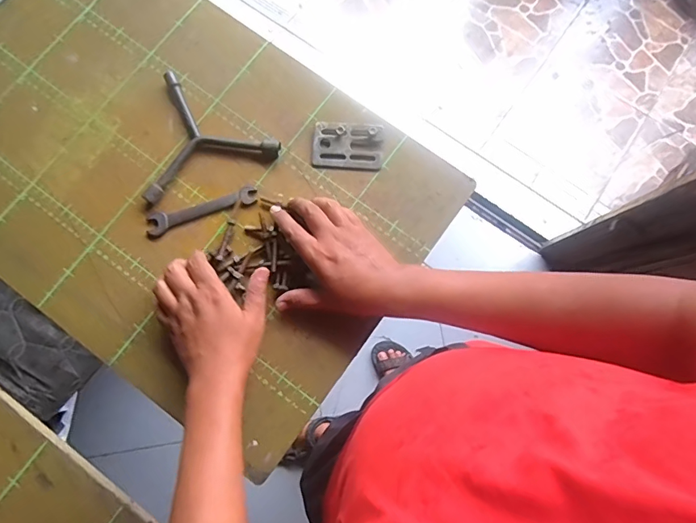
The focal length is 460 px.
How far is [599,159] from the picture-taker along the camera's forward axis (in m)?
1.494

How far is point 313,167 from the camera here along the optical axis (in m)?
0.516

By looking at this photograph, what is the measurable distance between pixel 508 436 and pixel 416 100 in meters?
1.404

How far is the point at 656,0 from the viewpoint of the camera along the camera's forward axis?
5.611 feet

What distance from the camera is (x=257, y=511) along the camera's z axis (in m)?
1.279

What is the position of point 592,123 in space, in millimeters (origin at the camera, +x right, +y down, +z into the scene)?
(844, -476, 1572)

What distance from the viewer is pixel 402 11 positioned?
164.9cm

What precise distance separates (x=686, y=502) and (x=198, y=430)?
338 millimetres

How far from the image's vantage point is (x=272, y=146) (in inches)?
19.91

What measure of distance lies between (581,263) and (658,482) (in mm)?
1151

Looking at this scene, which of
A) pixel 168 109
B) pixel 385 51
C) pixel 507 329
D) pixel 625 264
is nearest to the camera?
pixel 507 329

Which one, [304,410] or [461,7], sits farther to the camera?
[461,7]

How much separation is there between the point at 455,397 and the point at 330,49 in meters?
1.530

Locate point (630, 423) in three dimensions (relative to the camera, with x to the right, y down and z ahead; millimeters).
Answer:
(154, 88, 248)

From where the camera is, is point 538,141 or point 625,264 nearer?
point 625,264

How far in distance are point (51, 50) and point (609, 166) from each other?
1534 mm

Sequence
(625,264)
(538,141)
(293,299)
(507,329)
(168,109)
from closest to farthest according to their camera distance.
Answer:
(507,329), (293,299), (168,109), (625,264), (538,141)

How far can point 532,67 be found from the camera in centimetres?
158.8

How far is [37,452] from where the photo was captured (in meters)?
0.456

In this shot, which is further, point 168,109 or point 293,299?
point 168,109

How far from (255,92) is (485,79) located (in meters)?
1.258

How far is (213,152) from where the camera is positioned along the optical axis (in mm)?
512

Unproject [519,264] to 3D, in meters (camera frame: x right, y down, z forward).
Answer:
(0.538, 0.008, 1.430)
